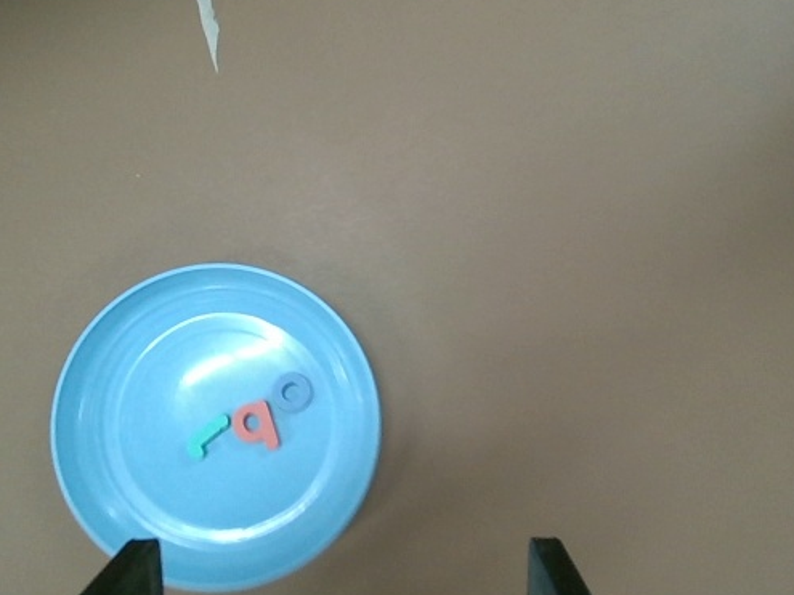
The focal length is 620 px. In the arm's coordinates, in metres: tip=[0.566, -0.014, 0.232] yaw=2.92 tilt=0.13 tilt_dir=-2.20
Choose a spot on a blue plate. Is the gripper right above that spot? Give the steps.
Blue plate: pixel (215, 422)
Where the gripper would land: (352, 426)
Error right in the picture ≈ -0.087 m
Error up in the picture ≈ 0.004 m
Picture right, in the arm's axes = (cos(yaw), sin(yaw)) = (cos(2.92), sin(2.92)) = (-0.976, 0.220)
Picture up, in the arm's axes = (-sin(yaw), cos(yaw)) = (-0.220, -0.976)
Move = error right × picture right + error up × picture up = -0.087 × (-0.976, 0.220) + 0.004 × (-0.220, -0.976) = (0.084, -0.023) m
New position = tip + move = (0.566, -0.014) + (0.084, -0.023) = (0.650, -0.037) m
Length of the move = √(0.084² + (-0.023)²) = 0.087 m
Lined up (within 0.02 m)? 0.087 ≥ 0.02, so no
